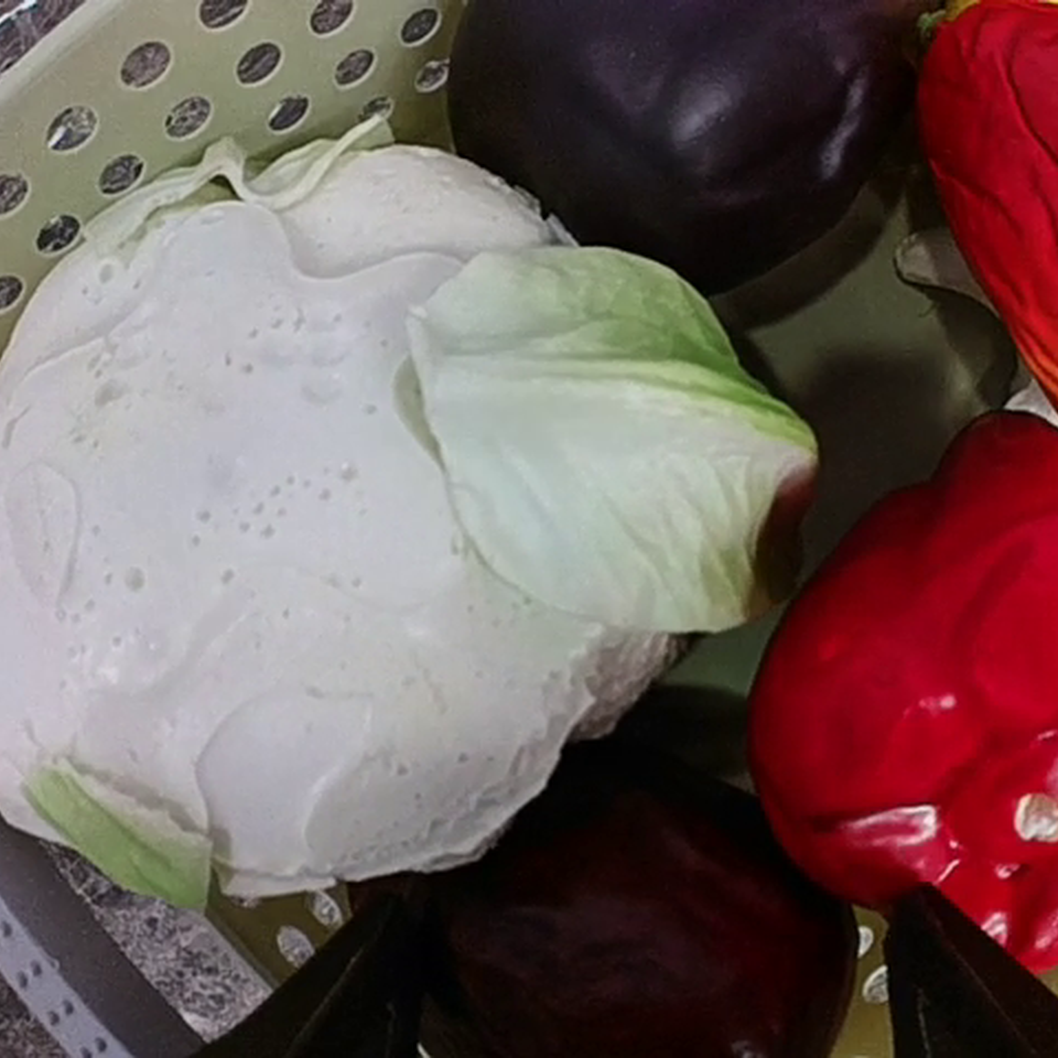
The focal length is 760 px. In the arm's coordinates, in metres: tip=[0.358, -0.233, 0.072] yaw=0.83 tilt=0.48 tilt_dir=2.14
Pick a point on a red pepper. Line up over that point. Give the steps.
Red pepper: at (1003, 704)
Going straight down, the gripper lands at: (658, 932)
Error right in the image ~ 0.038 m
Error up in the image ~ 0.033 m
Image right, in the arm's axes = (cos(yaw), sin(yaw)) = (cos(0.83), sin(0.83)) = (0.675, 0.738)
Image up, in the arm's axes = (-sin(yaw), cos(yaw)) = (-0.738, 0.675)
Move = error right * image right + error up * image up = 0.038 * (0.675, 0.738) + 0.033 * (-0.738, 0.675) = (0.001, 0.050) m
Target = tip + move = (0.358, -0.233) + (0.001, 0.050) = (0.359, -0.183) m
Distance to move = sqrt(0.001**2 + 0.050**2) = 0.050 m
Lined up already (within 0.02 m)? 0.050 >= 0.02, so no
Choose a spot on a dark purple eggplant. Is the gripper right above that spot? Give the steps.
Dark purple eggplant: at (699, 137)
Going straight down, the gripper lands at: (658, 932)
Error right in the image ~ 0.008 m
Error up in the image ~ 0.107 m
Image right, in the arm's axes = (cos(yaw), sin(yaw)) = (cos(0.83), sin(0.83)) = (0.675, 0.738)
Image up, in the arm's axes = (-sin(yaw), cos(yaw)) = (-0.738, 0.675)
Move = error right * image right + error up * image up = 0.008 * (0.675, 0.738) + 0.107 * (-0.738, 0.675) = (-0.074, 0.078) m
Target = tip + move = (0.358, -0.233) + (-0.074, 0.078) = (0.284, -0.155) m
Distance to move = sqrt((-0.074)**2 + 0.078**2) = 0.108 m
Lined up (within 0.02 m)? 0.108 >= 0.02, so no
